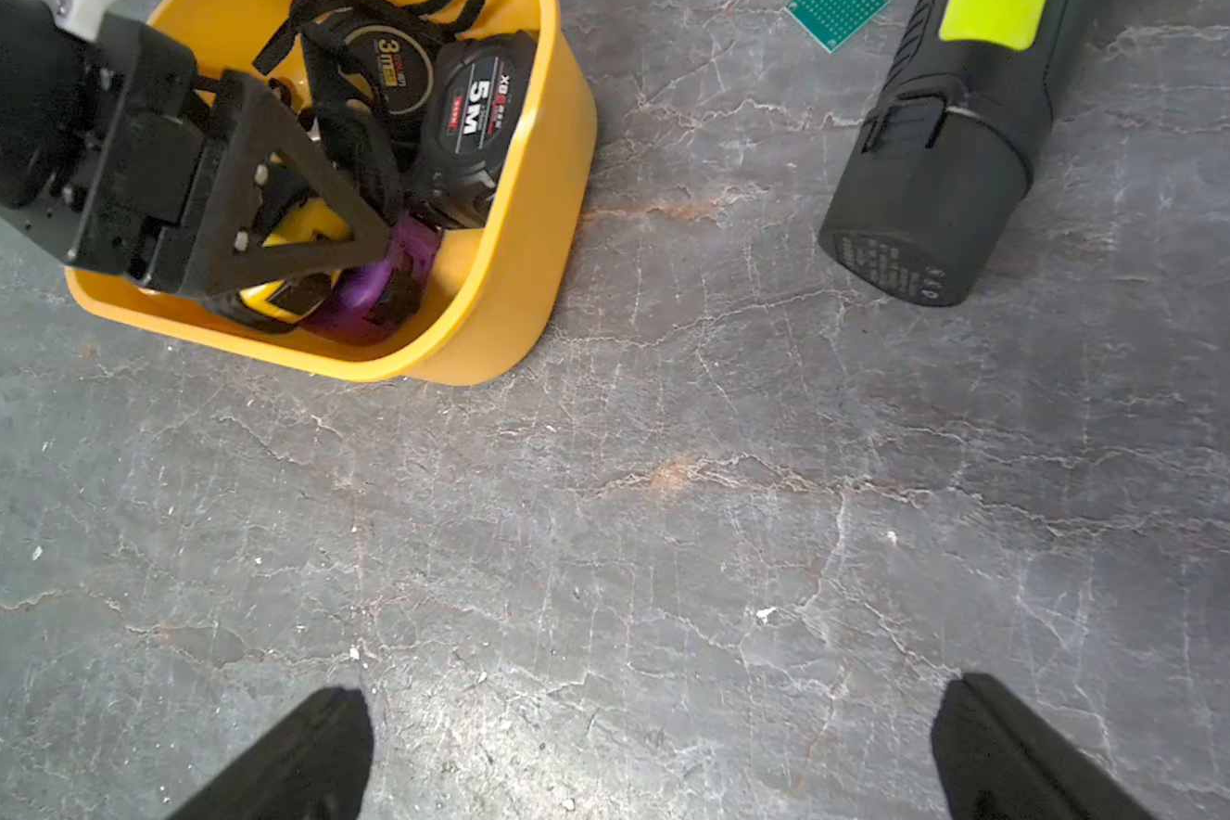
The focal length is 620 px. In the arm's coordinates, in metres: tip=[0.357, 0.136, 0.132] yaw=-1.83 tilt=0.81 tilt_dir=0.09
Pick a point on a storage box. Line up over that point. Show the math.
Storage box: at (515, 263)
Spot straight below the gripper: (777, 649)
Offset right in the picture: about -0.080 m
Offset up in the picture: about 0.121 m
Picture right, in the arm's axes = (cos(yaw), sin(yaw)) = (cos(-1.83), sin(-1.83)) = (-0.256, -0.967)
Picture up, in the arm's axes = (-sin(yaw), cos(yaw)) = (0.967, -0.256)
Move = offset right * picture right + offset up * picture up = -0.080 * (-0.256, -0.967) + 0.121 * (0.967, -0.256) = (0.137, 0.046) m
Goal = tip + move = (0.357, 0.136) + (0.137, 0.046) = (0.494, 0.182) m
Distance to move = sqrt(0.137^2 + 0.046^2) = 0.145 m
Already lined up (within 0.02 m)? 0.145 >= 0.02, so no
